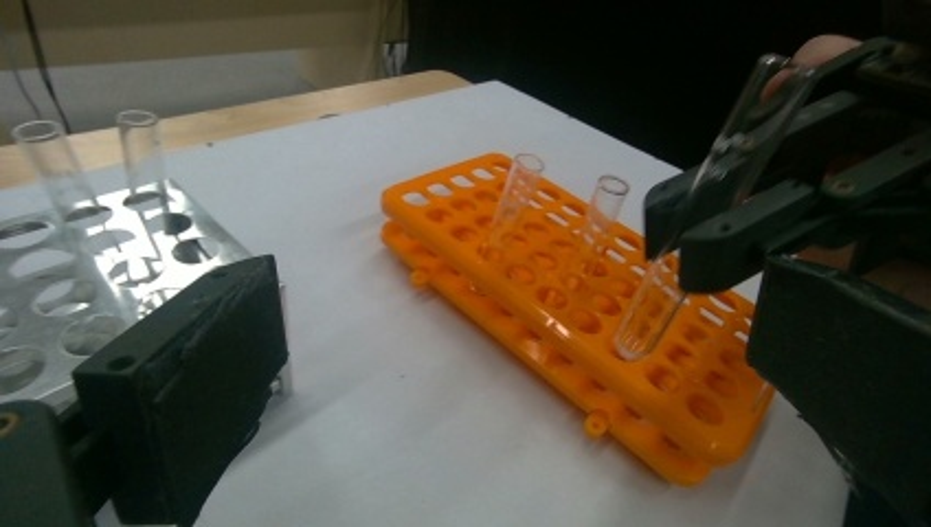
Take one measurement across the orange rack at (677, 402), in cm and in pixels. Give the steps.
Actual size: about 23.9 cm
Edge pixels: (382, 195), (758, 422)
Size in pixels = sqrt((758 - 382)^2 + (422 - 195)^2) = 439 px
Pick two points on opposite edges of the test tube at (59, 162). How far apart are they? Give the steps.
Actual size: about 1.4 cm
Edge pixels: (39, 174), (73, 155)
Size in pixels = sqrt((73 - 39)^2 + (174 - 155)^2) = 39 px
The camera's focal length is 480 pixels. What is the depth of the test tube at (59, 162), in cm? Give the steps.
Distance from the camera = focal length * actual size / size in pixels = 480 * 1.4 / 39 = 17.2 cm
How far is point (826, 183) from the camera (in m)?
0.134
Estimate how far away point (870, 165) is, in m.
0.135
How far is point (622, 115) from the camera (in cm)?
118.8
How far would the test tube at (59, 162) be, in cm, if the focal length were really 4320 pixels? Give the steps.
Distance from the camera = focal length * actual size / size in pixels = 4320 * 1.4 / 39 = 155.1 cm
